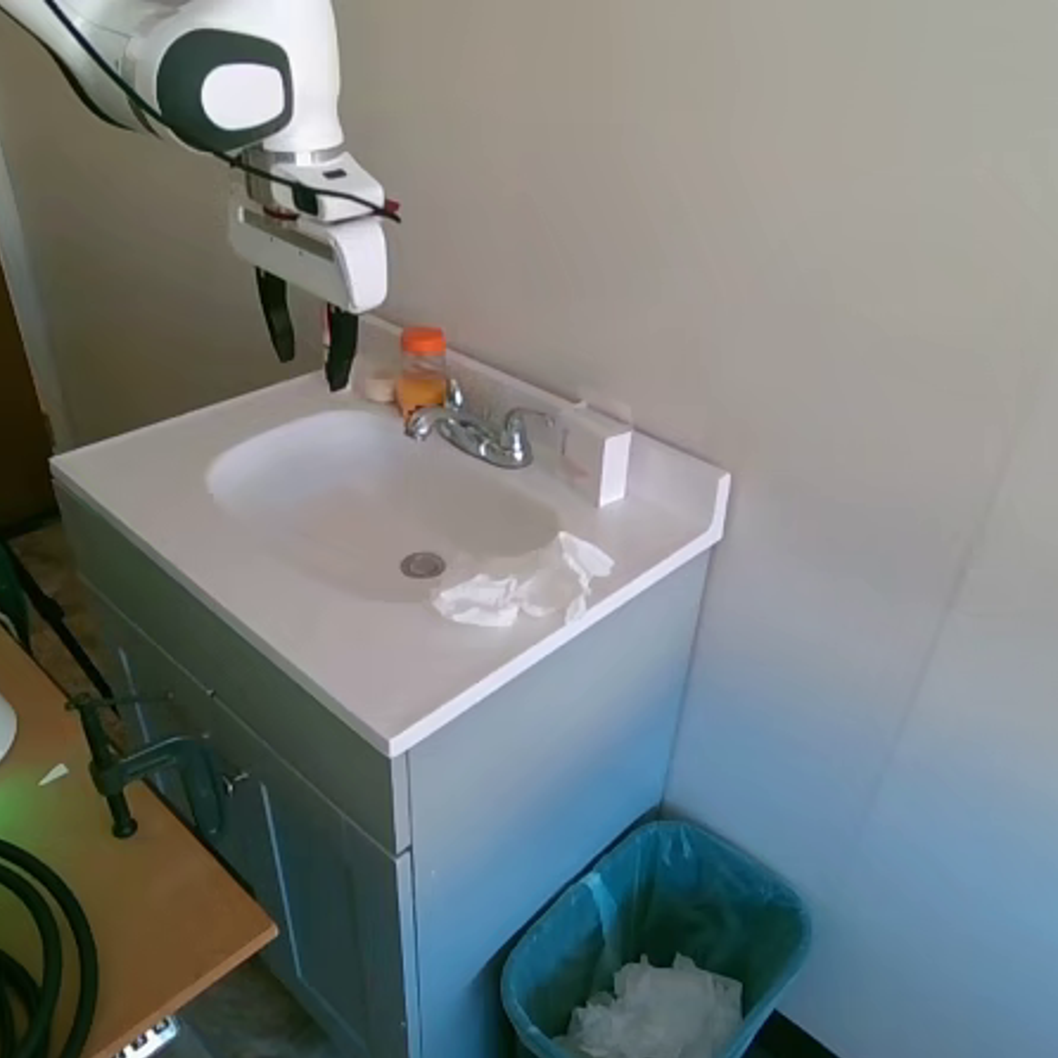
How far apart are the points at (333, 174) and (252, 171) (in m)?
0.071
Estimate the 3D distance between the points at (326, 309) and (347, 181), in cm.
11.9
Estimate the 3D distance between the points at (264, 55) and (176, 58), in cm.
6.5
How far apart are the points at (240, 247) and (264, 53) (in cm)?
23.3
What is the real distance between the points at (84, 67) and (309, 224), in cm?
19.9
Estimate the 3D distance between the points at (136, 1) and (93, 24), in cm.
3.8
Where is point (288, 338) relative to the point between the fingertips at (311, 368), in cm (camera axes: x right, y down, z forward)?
-2.6, -3.4, 1.0
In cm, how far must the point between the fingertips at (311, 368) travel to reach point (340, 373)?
5.2
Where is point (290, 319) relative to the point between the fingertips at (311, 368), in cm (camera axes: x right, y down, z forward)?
-2.2, -5.1, 0.2
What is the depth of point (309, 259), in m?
0.833
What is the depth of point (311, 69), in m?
0.744
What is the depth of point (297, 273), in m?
0.854
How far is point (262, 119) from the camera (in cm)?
71.7
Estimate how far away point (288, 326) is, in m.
0.940
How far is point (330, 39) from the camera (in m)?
0.749
